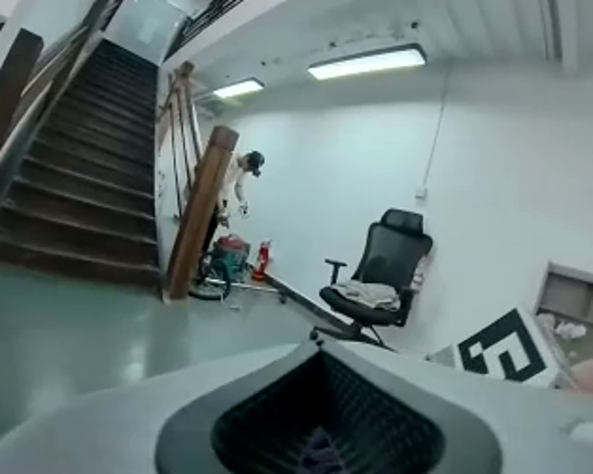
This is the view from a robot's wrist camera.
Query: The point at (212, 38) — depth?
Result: Approx. 2.75 metres.
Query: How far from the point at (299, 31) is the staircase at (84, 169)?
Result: Approx. 2.38 metres.
